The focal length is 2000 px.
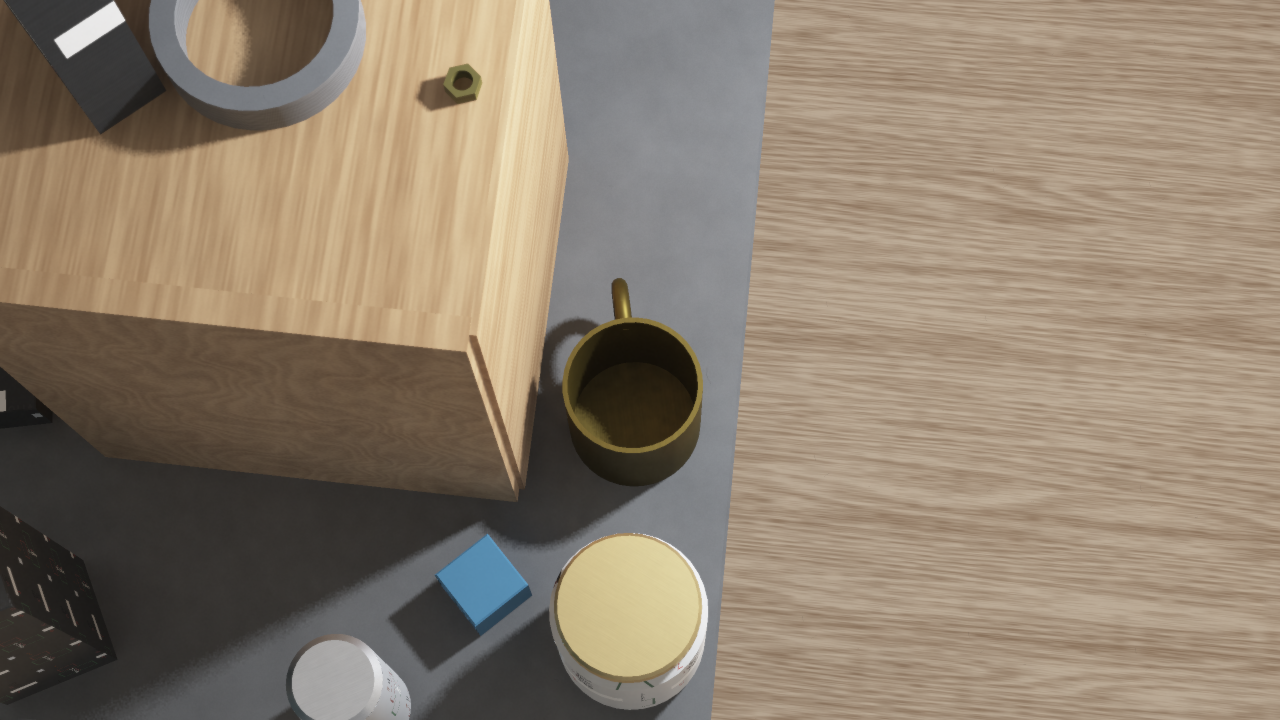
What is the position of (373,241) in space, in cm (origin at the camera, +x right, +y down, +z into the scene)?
(-12.6, -5.6, 94.6)

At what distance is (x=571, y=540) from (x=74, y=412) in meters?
0.308

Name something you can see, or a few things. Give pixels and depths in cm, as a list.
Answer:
- jar (629, 620): 110.8 cm
- mug (633, 397): 126.4 cm

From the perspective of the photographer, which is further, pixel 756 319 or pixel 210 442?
pixel 756 319

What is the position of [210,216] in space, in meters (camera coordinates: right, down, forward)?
(-0.204, -0.068, 0.950)

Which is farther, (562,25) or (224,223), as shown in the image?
(562,25)

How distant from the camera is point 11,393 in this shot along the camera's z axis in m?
1.237

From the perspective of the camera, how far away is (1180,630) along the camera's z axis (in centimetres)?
198.8

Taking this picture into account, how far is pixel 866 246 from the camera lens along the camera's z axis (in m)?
2.104

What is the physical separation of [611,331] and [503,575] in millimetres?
160

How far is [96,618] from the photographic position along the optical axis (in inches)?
47.75

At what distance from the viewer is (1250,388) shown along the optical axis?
205.6cm

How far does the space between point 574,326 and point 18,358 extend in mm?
371

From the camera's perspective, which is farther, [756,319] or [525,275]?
[756,319]

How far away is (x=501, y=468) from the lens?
45.75 inches

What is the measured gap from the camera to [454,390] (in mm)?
1001

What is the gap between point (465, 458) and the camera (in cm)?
114.7

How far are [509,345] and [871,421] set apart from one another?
1024mm
